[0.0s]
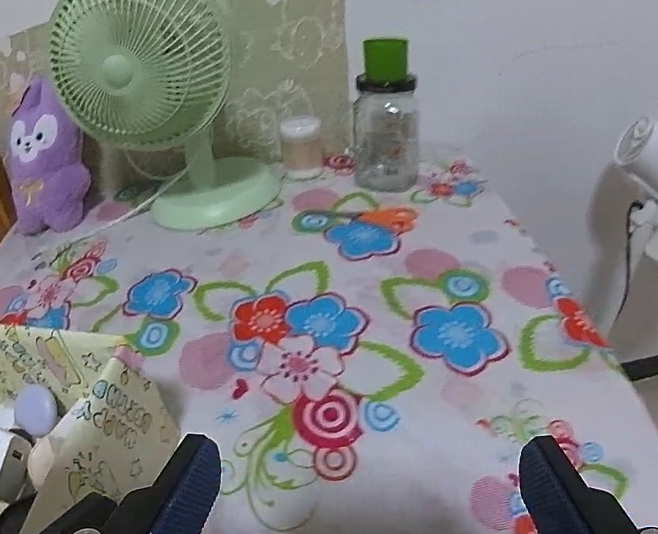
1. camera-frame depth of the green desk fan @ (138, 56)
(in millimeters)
397
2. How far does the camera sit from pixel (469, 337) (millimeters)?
372
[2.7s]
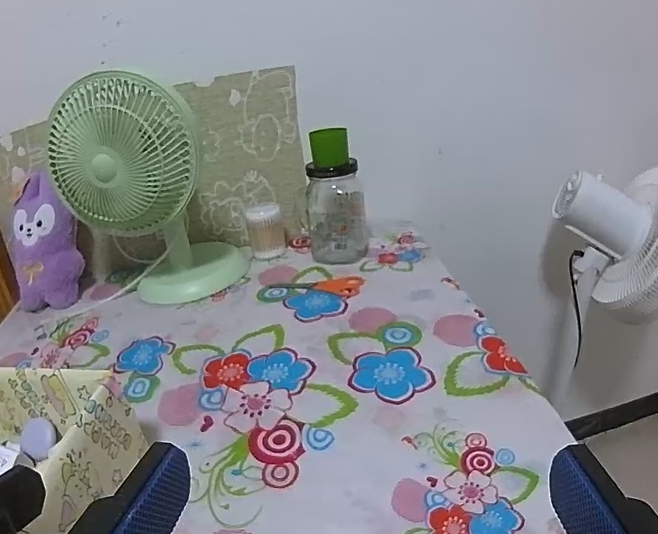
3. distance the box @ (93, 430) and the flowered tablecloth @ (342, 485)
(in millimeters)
186
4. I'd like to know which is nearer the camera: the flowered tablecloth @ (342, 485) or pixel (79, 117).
flowered tablecloth @ (342, 485)
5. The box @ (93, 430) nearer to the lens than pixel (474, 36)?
yes
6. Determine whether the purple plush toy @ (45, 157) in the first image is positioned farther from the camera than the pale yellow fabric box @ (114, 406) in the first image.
yes
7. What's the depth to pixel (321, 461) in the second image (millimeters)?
352
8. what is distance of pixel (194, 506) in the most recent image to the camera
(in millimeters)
323
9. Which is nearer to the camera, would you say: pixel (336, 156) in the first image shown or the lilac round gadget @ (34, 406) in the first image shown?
lilac round gadget @ (34, 406) in the first image shown
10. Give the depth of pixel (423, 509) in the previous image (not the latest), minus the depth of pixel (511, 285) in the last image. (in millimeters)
-642
